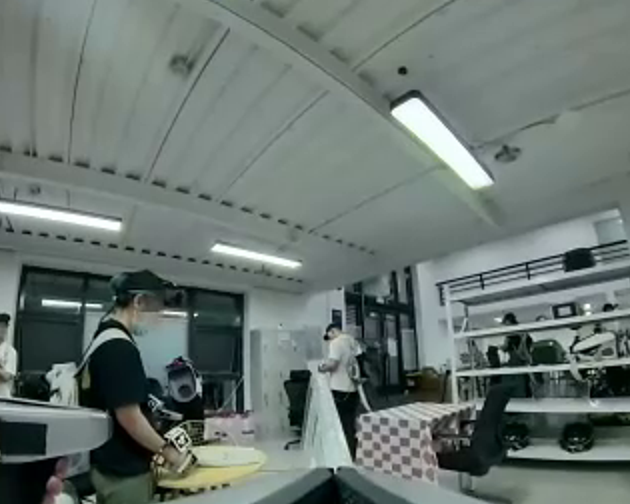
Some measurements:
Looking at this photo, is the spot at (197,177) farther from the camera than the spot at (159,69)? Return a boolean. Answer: true
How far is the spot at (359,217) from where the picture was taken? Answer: 12.5 ft
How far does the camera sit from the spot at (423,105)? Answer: 5.6 ft
